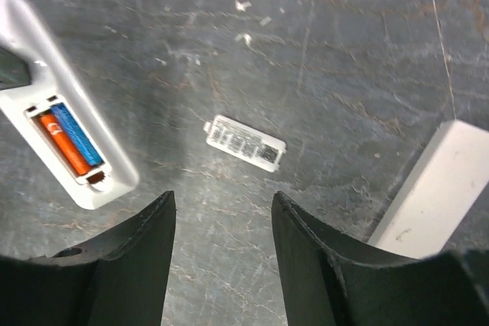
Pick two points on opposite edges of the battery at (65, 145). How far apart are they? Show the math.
Actual size ≈ 4.3 cm
Edges: (43, 114), (85, 172)
Size in pixels = √((85 - 43)² + (172 - 114)²) = 72 px
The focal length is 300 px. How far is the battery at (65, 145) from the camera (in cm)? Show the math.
Distance from the camera = focal length · actual size / size in pixels = 300 · 4.3 / 72 = 17.9 cm
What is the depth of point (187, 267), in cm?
24.5
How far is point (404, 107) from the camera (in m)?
0.184
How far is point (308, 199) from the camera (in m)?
0.207
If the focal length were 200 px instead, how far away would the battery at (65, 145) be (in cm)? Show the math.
Distance from the camera = focal length · actual size / size in pixels = 200 · 4.3 / 72 = 11.9 cm
